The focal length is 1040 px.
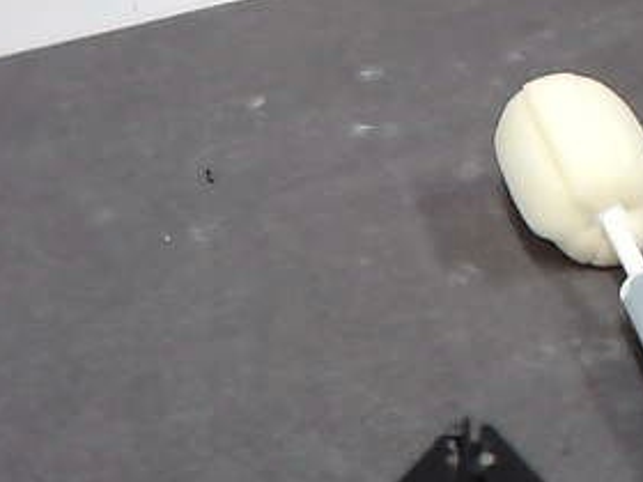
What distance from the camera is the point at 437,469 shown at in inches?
4.53

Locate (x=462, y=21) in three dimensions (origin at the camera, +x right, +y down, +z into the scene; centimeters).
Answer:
(8.3, -12.9, 60.8)

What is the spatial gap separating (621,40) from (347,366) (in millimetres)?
277

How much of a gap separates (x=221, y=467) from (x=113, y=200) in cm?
21.3

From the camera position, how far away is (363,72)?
57.6 cm

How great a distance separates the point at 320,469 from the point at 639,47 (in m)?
0.313

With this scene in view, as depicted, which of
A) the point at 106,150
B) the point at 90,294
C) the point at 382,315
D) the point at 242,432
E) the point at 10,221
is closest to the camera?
the point at 242,432

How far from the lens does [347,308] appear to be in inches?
15.12

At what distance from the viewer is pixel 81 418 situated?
36.7 cm

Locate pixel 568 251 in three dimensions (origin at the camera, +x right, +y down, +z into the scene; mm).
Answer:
(88, 4, 365)

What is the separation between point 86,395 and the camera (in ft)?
1.240

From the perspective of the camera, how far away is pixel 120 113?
23.68 inches

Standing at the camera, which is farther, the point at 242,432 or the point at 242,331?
the point at 242,331

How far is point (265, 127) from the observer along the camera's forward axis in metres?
0.542

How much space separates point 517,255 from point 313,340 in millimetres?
83

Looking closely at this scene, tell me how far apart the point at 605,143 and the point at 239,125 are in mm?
243

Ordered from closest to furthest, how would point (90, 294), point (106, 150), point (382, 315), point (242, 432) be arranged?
point (242, 432), point (382, 315), point (90, 294), point (106, 150)

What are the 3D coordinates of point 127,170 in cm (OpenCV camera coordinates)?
(-9.4, -3.5, 53.5)

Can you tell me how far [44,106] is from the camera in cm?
63.9

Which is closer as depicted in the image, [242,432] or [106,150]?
[242,432]

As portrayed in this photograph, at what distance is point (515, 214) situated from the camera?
41.2 centimetres

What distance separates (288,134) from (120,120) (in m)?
0.113

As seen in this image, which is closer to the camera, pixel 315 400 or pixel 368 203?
pixel 315 400
